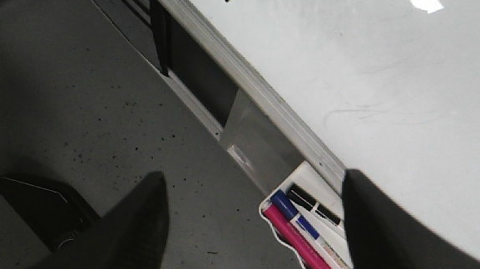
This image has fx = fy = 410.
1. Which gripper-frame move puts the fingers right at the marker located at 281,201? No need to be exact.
Travel 3 cm right, 20 cm down and 27 cm forward.
